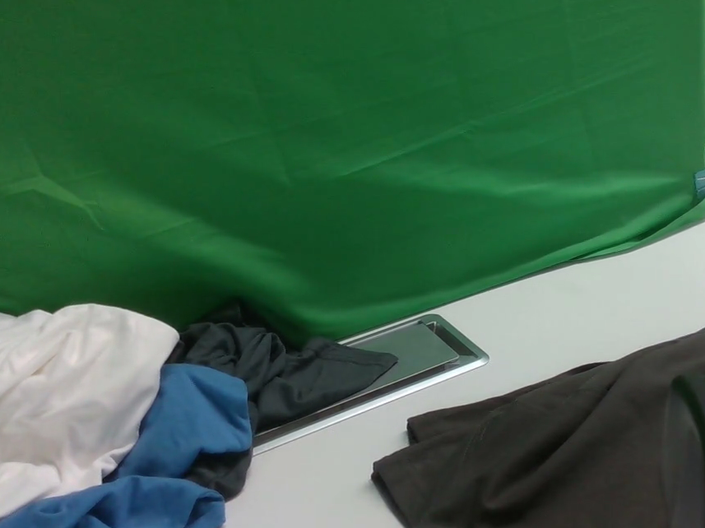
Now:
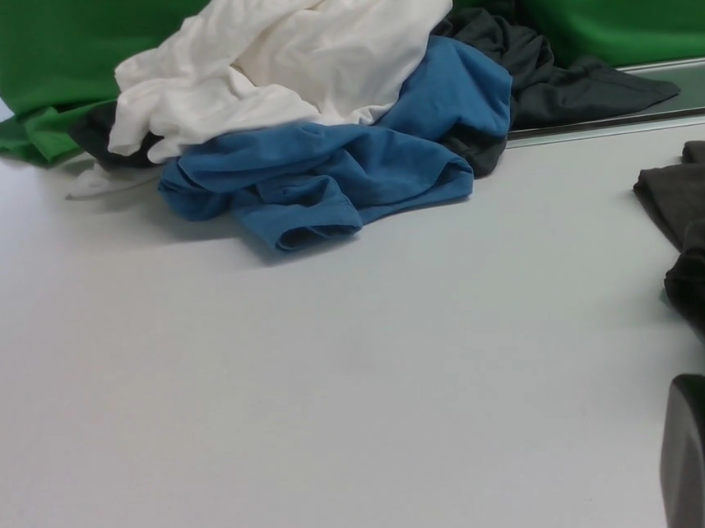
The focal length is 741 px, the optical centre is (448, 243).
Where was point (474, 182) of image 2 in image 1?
[226, 507]
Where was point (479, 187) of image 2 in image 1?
[231, 511]
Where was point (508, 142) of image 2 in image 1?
[254, 449]
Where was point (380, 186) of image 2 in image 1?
out of view
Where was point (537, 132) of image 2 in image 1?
[280, 431]
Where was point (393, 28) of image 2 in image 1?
[122, 376]
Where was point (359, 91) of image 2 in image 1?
[97, 441]
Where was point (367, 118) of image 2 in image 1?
[109, 464]
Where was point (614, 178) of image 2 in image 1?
[354, 465]
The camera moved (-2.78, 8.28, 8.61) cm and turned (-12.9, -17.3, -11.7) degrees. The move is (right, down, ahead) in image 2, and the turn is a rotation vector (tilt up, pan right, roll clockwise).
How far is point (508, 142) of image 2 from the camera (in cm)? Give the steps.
Same point in image 1: (254, 449)
Lens distortion: small
Without the rotation = (254, 449) rotated by (12.9, 17.3, 11.7) degrees = (465, 255)
Parallax in y = 255 - 142 = 113 px
Pixels from centre = 255 - 243 = 12 px
Depth = (focal length · move down - pixels from centre · move ahead) / parallax = (741 · 8.28 - 12 · 8.61) / 113 = (6135.48 - 103.32) / 113 = 6032.16 / 113 = 53.4 cm
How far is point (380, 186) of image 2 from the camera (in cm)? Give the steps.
Same point in image 1: out of view, so can't triangulate
Depth ≈ 46.8 cm
